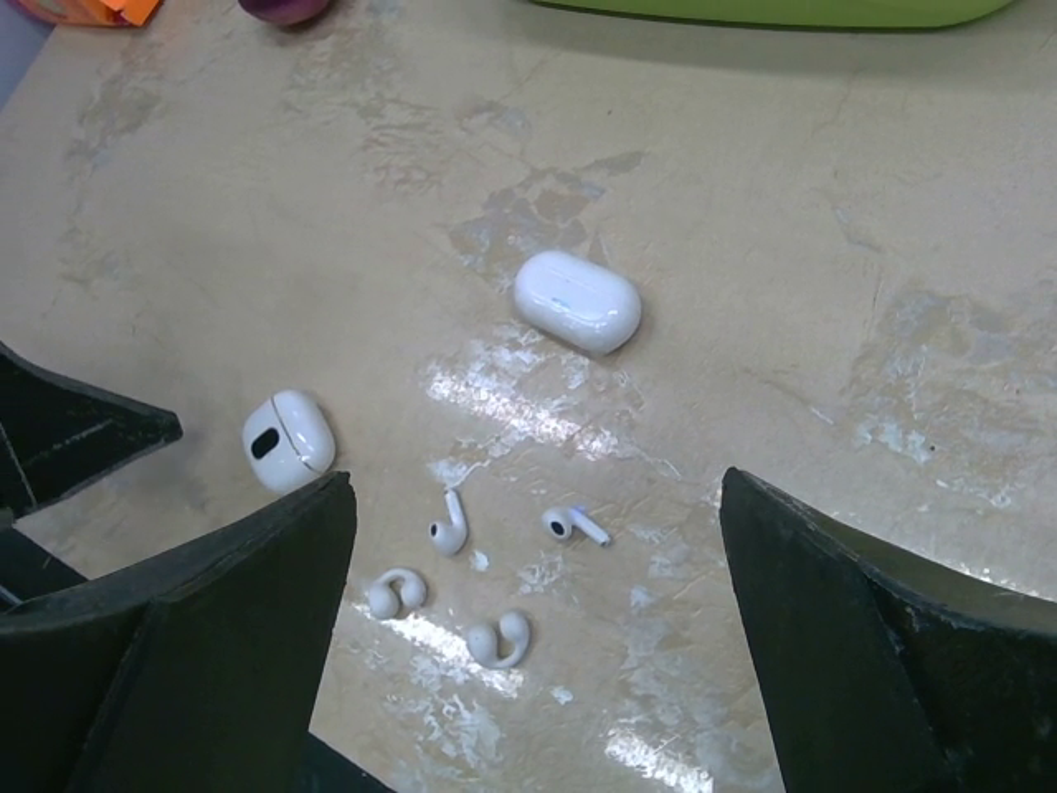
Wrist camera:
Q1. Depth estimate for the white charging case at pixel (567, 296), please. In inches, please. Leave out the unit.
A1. 12.2

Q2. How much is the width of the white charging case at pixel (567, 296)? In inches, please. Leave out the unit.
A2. 1.5

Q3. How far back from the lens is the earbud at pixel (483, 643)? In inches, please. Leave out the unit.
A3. 11.2

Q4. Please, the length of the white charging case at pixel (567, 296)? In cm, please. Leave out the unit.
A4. 6.6

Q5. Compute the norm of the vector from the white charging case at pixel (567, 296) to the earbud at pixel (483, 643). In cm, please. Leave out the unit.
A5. 16.3

